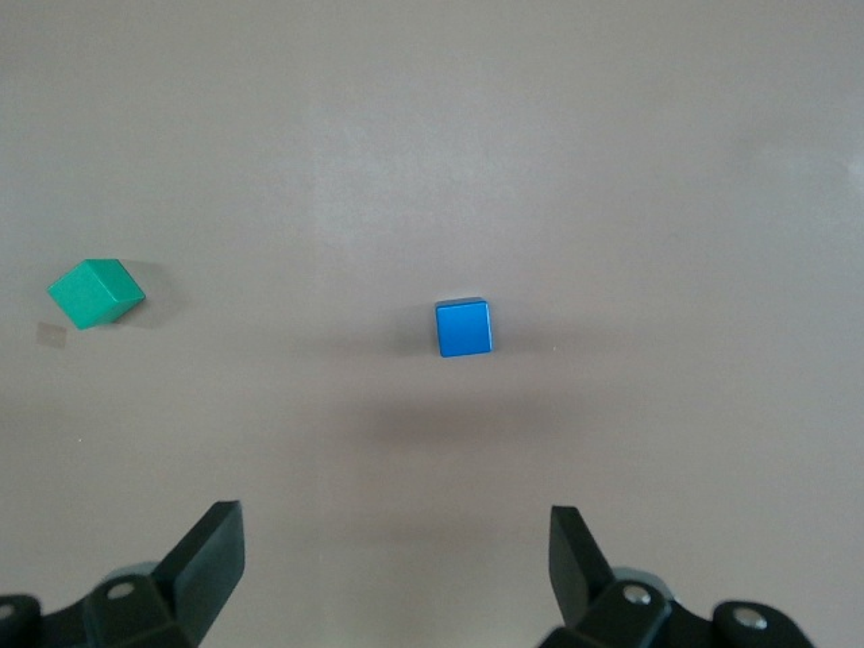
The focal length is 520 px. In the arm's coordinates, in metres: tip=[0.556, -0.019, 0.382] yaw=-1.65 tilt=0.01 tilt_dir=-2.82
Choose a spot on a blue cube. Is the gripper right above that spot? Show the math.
Blue cube: at (463, 320)
Spot straight below the gripper: (420, 337)
Gap right in the image ~ 0.042 m
Gap up in the image ~ 0.022 m
Image right, in the arm's axes = (cos(yaw), sin(yaw)) = (cos(-1.65), sin(-1.65)) = (-0.079, -0.997)
Image up, in the arm's axes = (-sin(yaw), cos(yaw)) = (0.997, -0.079)
Move = gap right * image right + gap up * image up = 0.042 * (-0.079, -0.997) + 0.022 * (0.997, -0.079) = (0.019, -0.044) m
Target = tip + move = (0.556, -0.019) + (0.019, -0.044) = (0.575, -0.063) m
Length of the move = sqrt(0.019**2 + (-0.044)**2) = 0.048 m
Lined up (within 0.02 m)? 0.048 >= 0.02, so no
